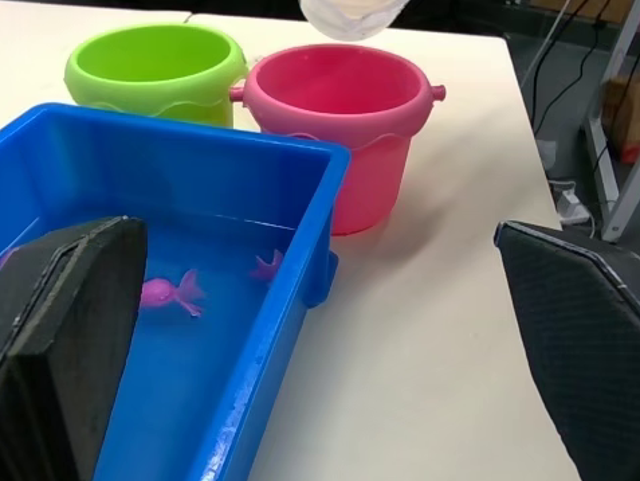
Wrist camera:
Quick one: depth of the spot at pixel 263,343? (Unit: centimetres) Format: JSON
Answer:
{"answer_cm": 18.5}
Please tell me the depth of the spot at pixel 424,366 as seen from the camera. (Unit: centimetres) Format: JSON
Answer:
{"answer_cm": 26.9}
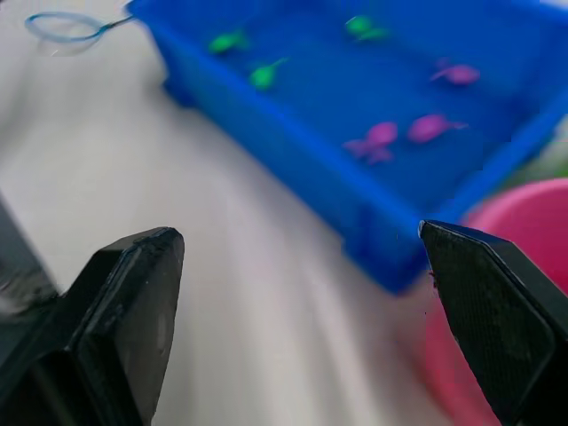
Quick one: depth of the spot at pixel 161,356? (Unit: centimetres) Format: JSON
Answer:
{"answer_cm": 7.4}
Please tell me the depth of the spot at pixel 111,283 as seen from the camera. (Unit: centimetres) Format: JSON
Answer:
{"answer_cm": 6.2}
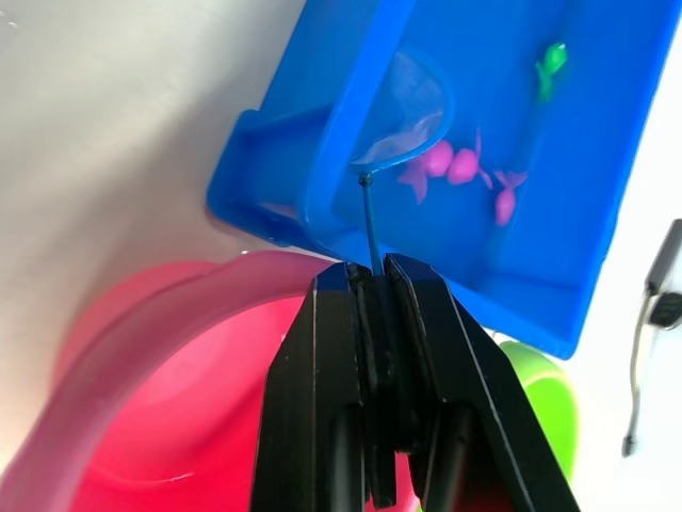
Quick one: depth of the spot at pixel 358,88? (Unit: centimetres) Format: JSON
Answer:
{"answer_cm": 12.0}
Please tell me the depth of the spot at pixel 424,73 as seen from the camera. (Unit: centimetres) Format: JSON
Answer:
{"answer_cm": 20.9}
